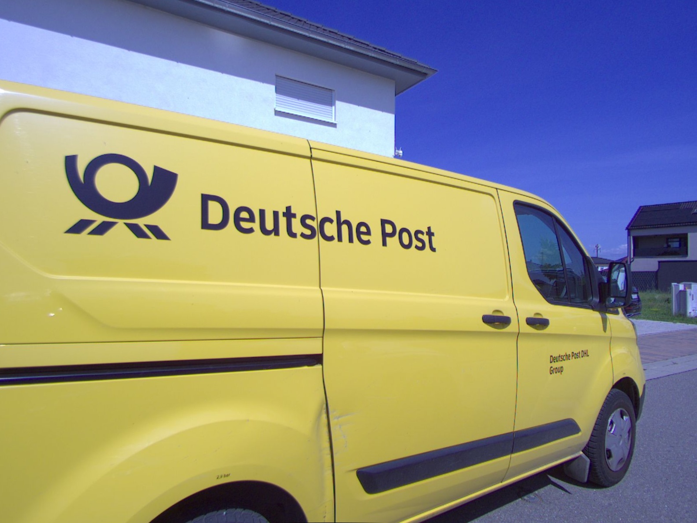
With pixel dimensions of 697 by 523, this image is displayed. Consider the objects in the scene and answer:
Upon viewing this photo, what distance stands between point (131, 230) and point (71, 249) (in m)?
0.19

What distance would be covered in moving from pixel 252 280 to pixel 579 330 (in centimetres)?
226

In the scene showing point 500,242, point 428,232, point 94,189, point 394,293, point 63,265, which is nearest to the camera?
point 63,265

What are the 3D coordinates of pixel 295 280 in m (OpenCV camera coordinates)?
(-0.18, 0.06, 1.47)

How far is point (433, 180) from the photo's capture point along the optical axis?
85.5 inches

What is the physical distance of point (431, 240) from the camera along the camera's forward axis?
209cm

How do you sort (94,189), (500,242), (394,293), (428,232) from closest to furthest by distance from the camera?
(94,189), (394,293), (428,232), (500,242)

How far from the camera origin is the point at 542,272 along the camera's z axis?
255cm

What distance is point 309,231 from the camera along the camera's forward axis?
5.54ft

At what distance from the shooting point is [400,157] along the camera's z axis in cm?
203

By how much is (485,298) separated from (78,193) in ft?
6.10

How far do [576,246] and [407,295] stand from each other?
5.87 ft

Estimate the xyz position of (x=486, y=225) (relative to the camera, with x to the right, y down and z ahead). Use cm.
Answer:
(75, -19, 237)

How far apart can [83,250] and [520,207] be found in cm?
210

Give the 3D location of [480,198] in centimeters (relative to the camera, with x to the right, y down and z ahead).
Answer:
(72, -33, 238)

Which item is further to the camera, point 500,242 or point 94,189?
point 500,242

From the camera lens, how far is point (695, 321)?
12146 mm

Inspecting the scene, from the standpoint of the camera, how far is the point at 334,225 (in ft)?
5.14

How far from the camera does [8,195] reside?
127cm

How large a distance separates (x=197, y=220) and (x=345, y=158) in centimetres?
64

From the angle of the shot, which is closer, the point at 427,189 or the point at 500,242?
the point at 427,189

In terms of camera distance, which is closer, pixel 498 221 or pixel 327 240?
pixel 327 240

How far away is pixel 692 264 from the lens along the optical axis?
41.4 m
